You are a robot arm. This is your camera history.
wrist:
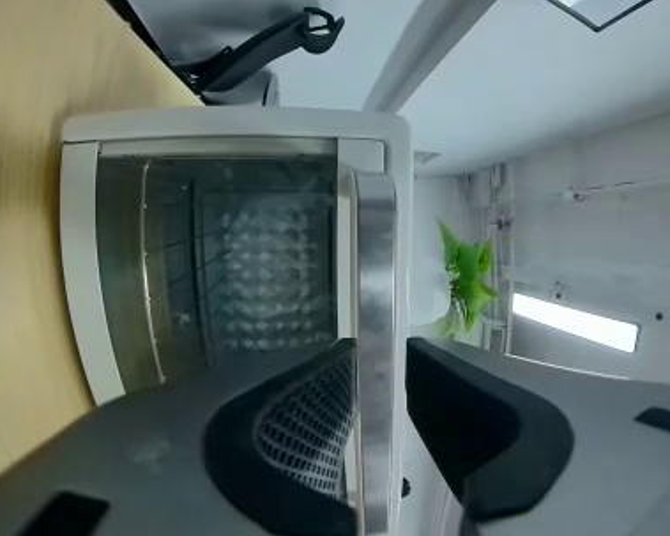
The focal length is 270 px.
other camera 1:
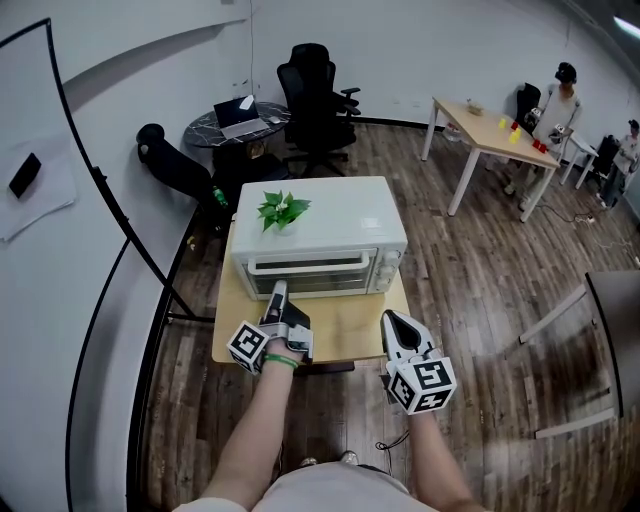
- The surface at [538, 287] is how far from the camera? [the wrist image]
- Looking through the camera, the surface at [538, 287] is about 235 cm away.
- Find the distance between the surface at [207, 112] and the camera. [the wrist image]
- The distance from the camera to the surface at [207, 112] is 15 cm.
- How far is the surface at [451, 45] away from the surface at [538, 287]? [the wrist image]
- distance from the surface at [451, 45] to the surface at [538, 287] is roughly 258 cm
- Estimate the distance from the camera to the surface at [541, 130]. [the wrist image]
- The surface at [541, 130] sits 140 cm from the camera.
